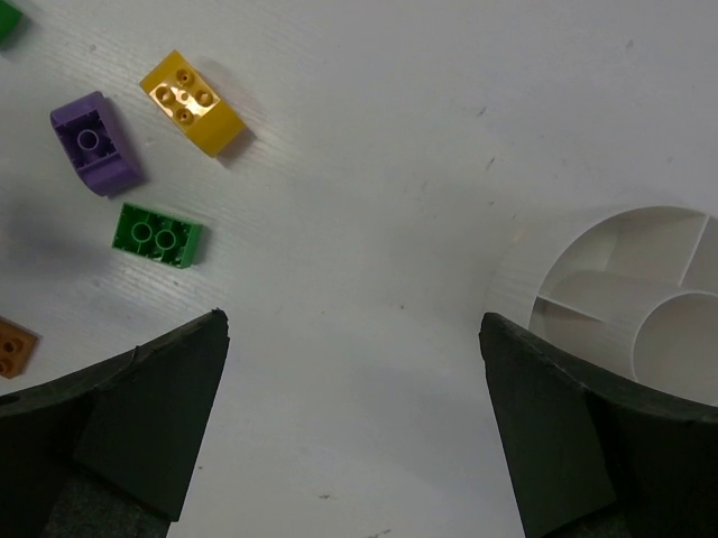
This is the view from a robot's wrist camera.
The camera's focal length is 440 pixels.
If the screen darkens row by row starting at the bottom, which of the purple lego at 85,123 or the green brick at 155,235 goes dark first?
The green brick
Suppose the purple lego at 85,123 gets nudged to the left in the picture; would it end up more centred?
No
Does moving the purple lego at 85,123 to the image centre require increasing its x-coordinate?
Yes
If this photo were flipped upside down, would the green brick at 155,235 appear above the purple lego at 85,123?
Yes
